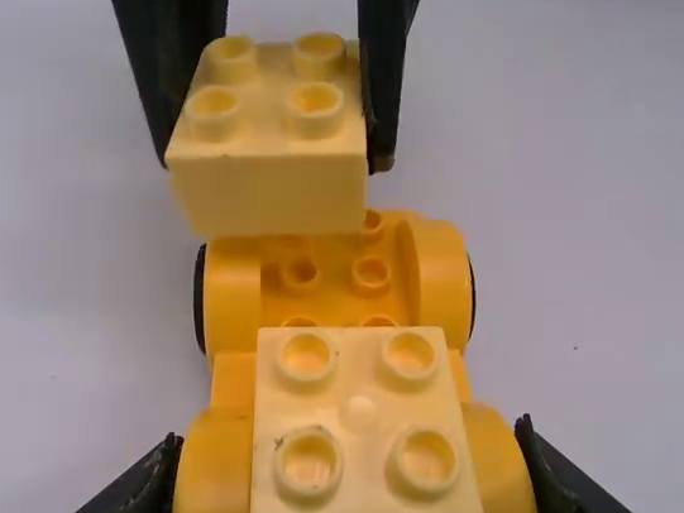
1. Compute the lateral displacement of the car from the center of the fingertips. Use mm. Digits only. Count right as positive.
-20
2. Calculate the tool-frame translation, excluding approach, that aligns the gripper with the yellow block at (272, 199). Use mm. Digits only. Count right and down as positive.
(-11, -48)
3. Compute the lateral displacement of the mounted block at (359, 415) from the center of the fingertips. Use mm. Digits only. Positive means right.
+4
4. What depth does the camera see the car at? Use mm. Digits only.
95
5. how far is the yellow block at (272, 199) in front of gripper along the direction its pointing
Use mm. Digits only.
14
